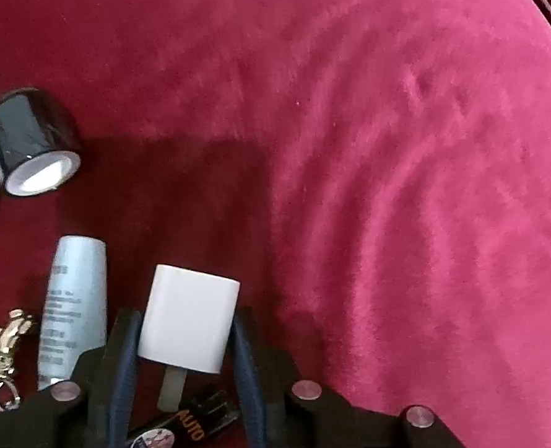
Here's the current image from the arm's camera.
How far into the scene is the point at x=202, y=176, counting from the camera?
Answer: Maybe 16.2 centimeters.
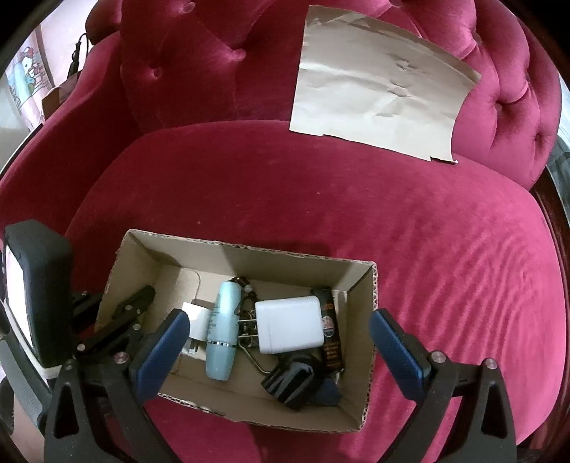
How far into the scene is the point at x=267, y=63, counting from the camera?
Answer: Maybe 27.1 centimeters.
